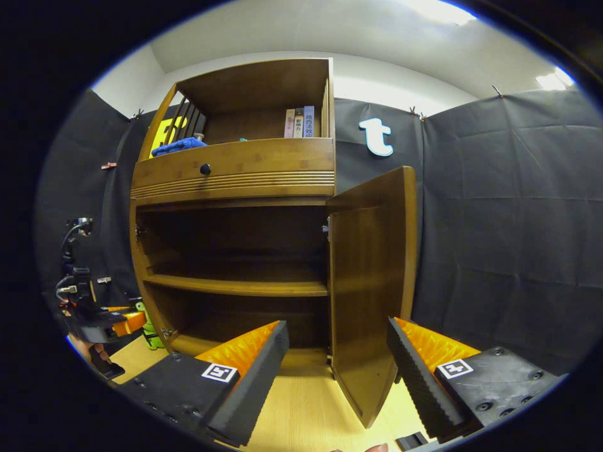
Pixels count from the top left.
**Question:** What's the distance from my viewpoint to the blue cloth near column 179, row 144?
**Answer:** 0.464 m

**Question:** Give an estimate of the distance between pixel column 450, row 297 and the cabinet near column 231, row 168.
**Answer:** 1.170 m

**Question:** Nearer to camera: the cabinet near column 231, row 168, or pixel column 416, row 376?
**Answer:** pixel column 416, row 376

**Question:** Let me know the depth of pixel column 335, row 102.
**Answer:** 1.024 m

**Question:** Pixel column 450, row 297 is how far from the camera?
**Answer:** 0.808 m

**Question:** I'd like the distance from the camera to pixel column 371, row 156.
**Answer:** 1.018 m

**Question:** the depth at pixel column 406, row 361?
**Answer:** 0.077 m

